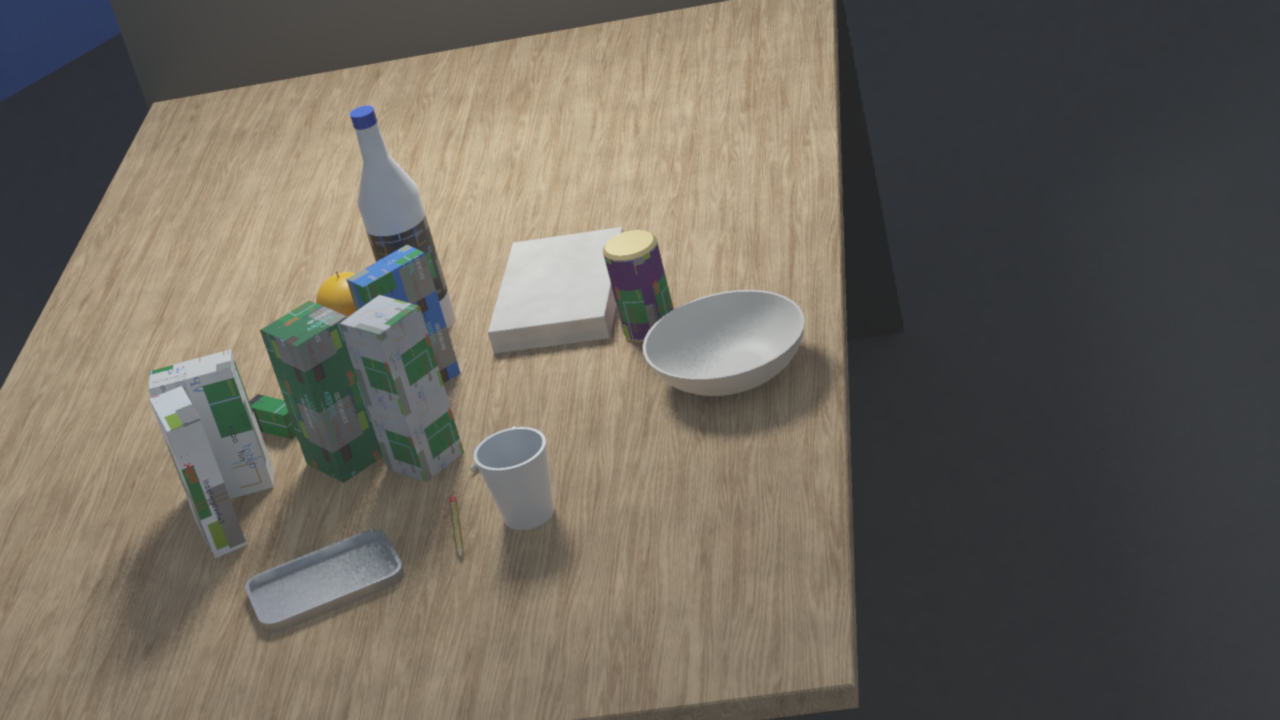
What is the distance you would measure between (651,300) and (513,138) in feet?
2.221

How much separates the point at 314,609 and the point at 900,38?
2.762 metres

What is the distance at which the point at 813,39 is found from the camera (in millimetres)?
3438

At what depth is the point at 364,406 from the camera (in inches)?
105.28

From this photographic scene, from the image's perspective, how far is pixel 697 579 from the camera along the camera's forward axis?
2384 millimetres

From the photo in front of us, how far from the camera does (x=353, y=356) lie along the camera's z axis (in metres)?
2.605

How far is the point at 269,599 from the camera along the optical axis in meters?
2.512

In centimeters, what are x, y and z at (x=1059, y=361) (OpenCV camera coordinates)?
(67.0, 0.2, 375.0)

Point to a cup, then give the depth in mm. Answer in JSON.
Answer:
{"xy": [517, 476], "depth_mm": 2478}

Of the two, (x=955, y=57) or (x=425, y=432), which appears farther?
(x=955, y=57)

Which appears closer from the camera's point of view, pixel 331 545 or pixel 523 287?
pixel 331 545

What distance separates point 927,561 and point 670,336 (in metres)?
0.813

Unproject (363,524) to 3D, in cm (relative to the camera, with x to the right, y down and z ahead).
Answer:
(-30.7, 18.2, 260.2)

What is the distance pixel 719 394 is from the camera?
2.633 m

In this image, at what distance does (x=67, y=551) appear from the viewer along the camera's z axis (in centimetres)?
268.7

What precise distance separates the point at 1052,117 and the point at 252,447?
223.8 cm

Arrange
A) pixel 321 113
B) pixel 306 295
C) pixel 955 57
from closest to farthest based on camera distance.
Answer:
pixel 306 295
pixel 321 113
pixel 955 57

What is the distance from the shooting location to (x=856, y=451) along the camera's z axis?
3.659 meters
